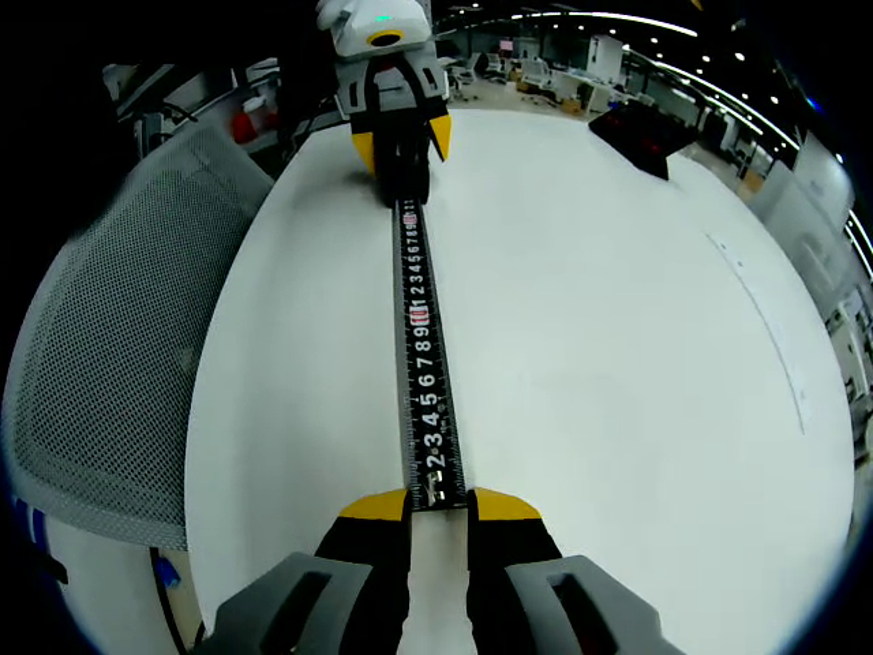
How wide is the tape measure at 431,450 where the fingers would close on it, in millimeters? Tell me briefly.
Roughly 27 millimeters.
How far is the tape measure at 431,450 from me, looking through this camera, in millimeters? Tell me briefly.
Close to 130 millimeters.
